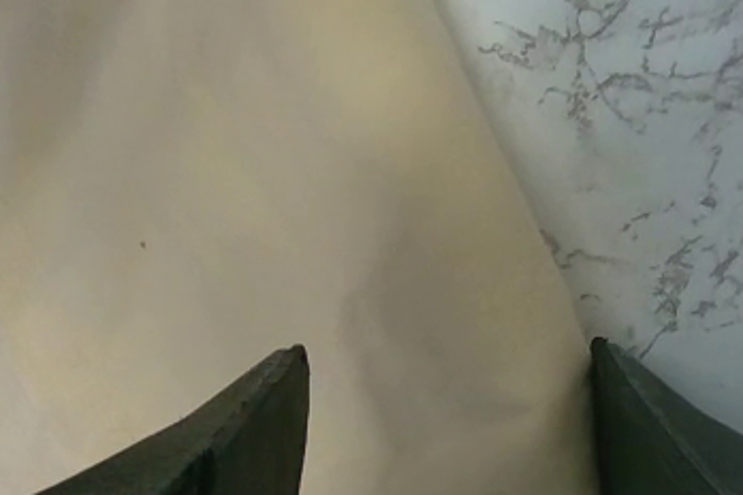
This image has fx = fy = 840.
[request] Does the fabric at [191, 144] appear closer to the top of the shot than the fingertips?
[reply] Yes.
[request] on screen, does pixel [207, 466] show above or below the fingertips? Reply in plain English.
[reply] In the 2D image, pixel [207, 466] is below the fingertips.
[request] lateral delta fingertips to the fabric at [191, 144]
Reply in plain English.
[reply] The sideways correction needed to align the end effector with the fabric is 63 mm left.
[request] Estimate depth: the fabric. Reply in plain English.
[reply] From the lens, the fabric is about 205 mm away.
